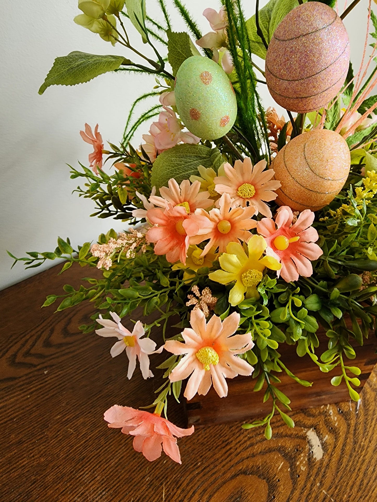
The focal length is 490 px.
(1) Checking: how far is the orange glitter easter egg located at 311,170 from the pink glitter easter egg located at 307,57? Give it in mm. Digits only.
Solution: 65
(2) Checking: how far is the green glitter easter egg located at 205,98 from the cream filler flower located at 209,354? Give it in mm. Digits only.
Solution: 145
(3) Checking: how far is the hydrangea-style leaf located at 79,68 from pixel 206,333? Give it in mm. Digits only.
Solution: 180
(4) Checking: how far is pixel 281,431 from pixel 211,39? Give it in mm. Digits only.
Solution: 287
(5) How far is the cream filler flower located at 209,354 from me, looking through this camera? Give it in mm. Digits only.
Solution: 265
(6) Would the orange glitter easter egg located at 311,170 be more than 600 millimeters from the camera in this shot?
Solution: No.
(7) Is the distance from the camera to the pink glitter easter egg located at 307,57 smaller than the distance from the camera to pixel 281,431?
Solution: Yes.
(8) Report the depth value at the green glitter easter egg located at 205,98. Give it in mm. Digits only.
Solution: 285
